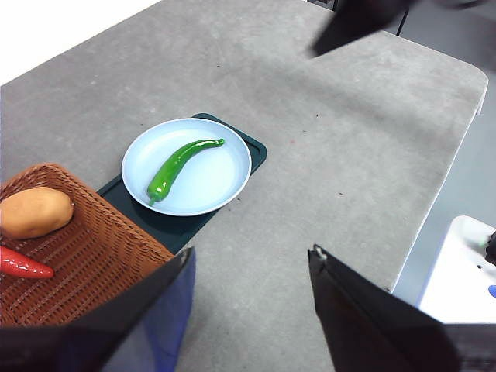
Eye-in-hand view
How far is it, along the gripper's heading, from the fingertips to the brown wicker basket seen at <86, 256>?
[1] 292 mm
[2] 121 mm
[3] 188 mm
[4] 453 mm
1
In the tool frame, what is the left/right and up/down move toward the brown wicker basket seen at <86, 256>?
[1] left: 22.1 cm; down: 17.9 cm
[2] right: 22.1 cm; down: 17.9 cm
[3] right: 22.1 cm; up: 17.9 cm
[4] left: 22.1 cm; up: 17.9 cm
1
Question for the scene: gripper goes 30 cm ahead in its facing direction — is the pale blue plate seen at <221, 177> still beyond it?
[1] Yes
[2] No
1
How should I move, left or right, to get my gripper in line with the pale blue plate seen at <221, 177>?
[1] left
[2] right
1
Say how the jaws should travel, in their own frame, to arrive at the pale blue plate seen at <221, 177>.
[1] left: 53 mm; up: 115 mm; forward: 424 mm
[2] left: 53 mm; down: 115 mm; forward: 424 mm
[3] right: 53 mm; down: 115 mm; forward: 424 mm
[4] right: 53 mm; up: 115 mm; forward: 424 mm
2
